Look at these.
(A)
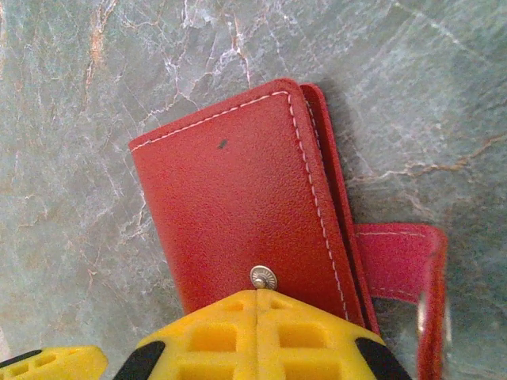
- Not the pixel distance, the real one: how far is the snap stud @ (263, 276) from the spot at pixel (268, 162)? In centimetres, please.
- approximately 3.5 cm
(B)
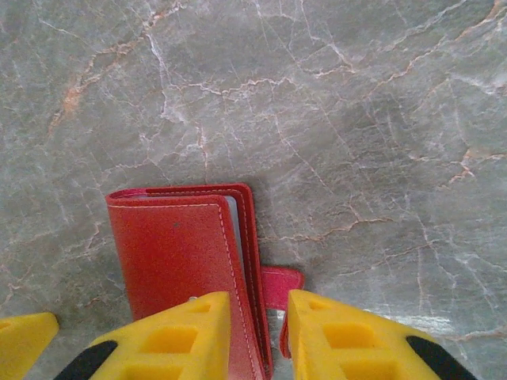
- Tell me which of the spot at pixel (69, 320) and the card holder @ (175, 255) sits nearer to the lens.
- the card holder @ (175, 255)
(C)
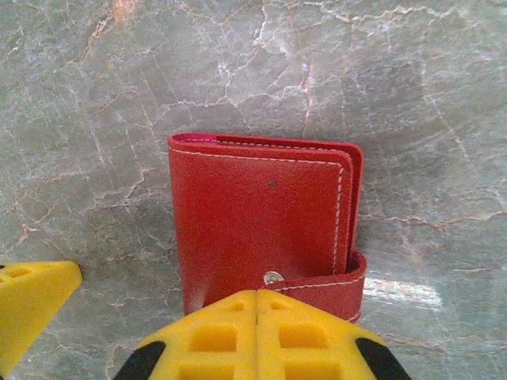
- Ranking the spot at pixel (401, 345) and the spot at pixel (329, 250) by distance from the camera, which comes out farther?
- the spot at pixel (401, 345)
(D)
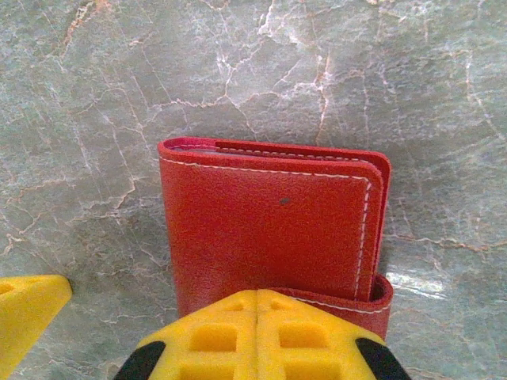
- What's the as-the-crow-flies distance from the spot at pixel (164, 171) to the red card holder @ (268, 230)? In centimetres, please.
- approximately 4.0 cm
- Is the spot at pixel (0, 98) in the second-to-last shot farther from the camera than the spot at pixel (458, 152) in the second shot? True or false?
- true
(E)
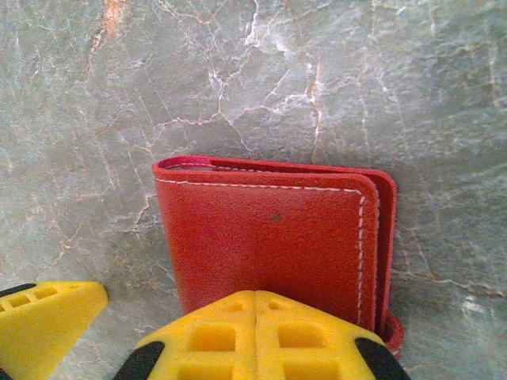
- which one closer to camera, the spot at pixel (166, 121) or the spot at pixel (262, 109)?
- the spot at pixel (262, 109)
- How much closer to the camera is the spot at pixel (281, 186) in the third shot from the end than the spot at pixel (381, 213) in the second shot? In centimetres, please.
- 2.1 cm
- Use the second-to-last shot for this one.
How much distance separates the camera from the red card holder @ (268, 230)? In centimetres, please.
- approximately 9.4 cm
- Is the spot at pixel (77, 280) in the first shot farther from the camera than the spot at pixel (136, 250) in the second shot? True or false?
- true
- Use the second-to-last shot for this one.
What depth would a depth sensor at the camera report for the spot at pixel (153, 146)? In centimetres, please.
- approximately 12.4 cm
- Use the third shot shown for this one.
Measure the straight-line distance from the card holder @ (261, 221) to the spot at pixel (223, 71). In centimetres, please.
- approximately 6.1 cm
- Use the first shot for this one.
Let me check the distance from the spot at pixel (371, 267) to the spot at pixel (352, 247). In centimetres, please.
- approximately 0.8 cm
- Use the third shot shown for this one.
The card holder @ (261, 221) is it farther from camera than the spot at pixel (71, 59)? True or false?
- false
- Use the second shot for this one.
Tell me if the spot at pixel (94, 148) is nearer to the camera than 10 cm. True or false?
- false
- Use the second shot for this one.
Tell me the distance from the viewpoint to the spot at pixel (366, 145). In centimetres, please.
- approximately 12.3 cm
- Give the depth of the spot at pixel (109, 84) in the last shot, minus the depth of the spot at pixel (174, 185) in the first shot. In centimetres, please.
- 2.4 cm
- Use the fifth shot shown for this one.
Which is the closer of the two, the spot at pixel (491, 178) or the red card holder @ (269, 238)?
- the spot at pixel (491, 178)
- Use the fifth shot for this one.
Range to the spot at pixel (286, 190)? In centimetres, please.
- approximately 8.0 cm
